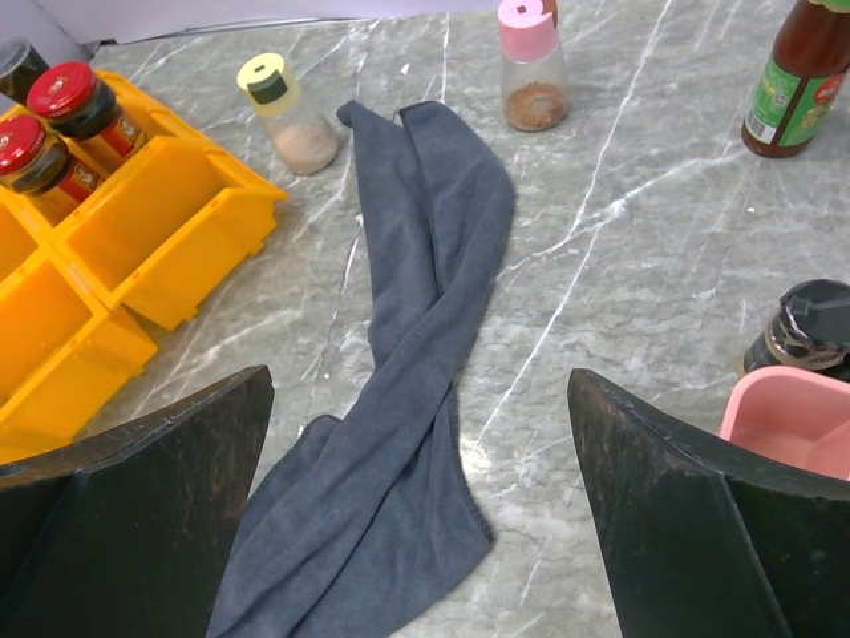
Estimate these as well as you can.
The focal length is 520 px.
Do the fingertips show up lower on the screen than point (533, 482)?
No.
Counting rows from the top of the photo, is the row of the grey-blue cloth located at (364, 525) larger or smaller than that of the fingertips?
The row number is larger for the grey-blue cloth located at (364, 525).
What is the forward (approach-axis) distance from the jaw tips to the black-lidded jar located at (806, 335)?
Roughly 0.081 m ahead of the tips.
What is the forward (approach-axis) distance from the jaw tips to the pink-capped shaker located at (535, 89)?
Roughly 0.367 m ahead of the tips.
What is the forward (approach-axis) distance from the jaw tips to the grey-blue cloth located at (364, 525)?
Roughly 0.040 m ahead of the tips.
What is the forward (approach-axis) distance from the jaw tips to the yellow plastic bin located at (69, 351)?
Roughly 0.161 m ahead of the tips.
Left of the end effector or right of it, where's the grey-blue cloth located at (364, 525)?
Should be left.
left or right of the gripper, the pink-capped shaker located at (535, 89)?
Hmm, right.
